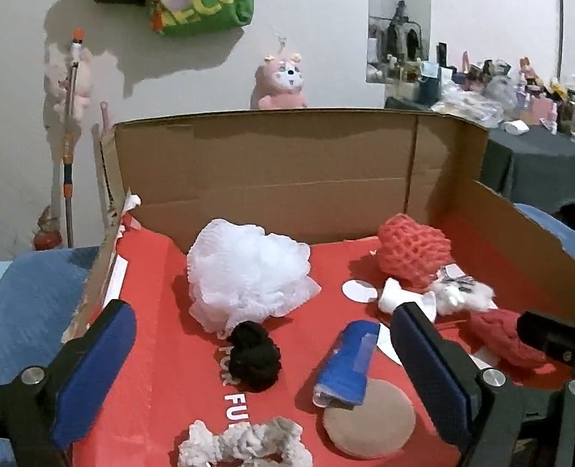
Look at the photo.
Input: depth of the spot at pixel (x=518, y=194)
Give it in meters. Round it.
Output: Looks like 0.74 meters.
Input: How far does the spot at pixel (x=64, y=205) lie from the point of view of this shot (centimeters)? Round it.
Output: 114 centimeters or so.
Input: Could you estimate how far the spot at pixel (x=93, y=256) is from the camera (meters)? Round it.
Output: I'd say 0.31 meters.
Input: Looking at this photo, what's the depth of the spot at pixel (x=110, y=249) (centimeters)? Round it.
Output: Its depth is about 22 centimeters.
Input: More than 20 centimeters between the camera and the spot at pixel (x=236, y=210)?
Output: yes
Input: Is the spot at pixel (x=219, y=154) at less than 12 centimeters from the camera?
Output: no
